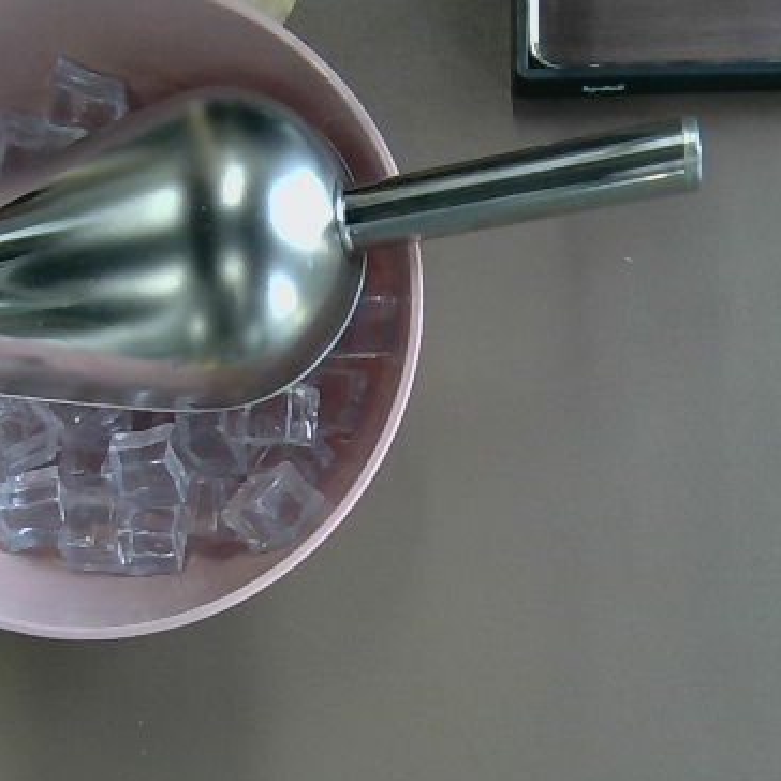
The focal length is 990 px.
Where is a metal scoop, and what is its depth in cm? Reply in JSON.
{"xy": [172, 267], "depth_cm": 28.1}
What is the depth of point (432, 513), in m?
0.39
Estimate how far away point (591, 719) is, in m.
0.38
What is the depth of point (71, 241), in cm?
28.8
